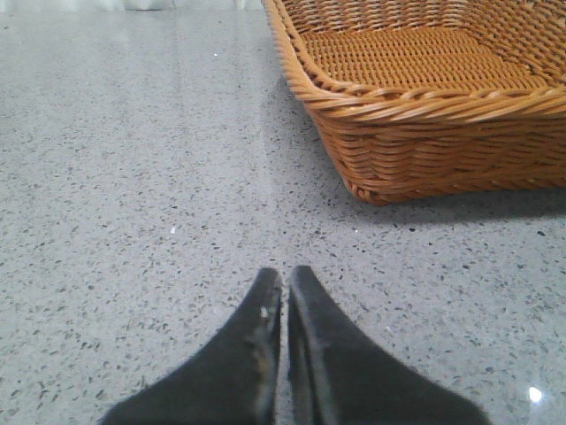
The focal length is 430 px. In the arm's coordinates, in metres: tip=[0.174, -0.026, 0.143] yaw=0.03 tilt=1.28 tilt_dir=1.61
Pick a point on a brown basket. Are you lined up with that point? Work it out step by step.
Brown basket: pixel (433, 97)
Where the gripper would land, going straight down: (277, 399)
Offset right in the image ≈ 0.057 m
Offset up in the image ≈ 0.084 m
Image right, in the arm's axes = (cos(yaw), sin(yaw)) = (cos(0.03), sin(0.03)) = (1.000, 0.030)
Image up, in the arm's axes = (-sin(yaw), cos(yaw)) = (-0.030, 1.000)
Move = offset right * image right + offset up * image up = 0.057 * (1.000, 0.030) + 0.084 * (-0.030, 1.000) = (0.054, 0.086) m
New position = tip + move = (0.174, -0.026) + (0.054, 0.086) = (0.228, 0.060) m
Distance to move = sqrt(0.054^2 + 0.086^2) = 0.102 m
Lined up (within 0.02 m)? 0.102 >= 0.02, so no
